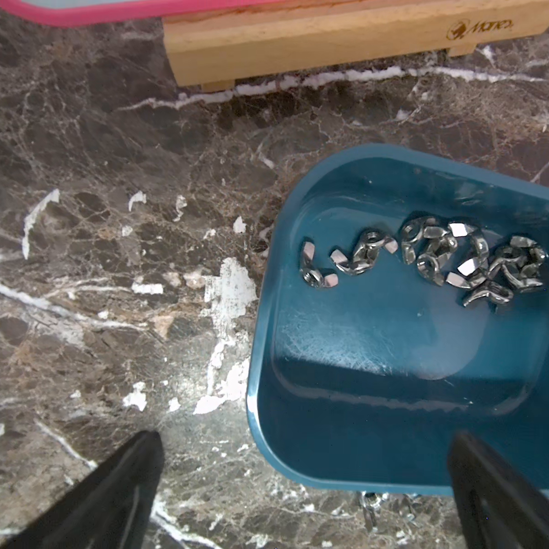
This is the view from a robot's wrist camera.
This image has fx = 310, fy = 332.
### How close are the fingertips to the wooden easel at column 351, row 38, distance-wise?
15.5 cm

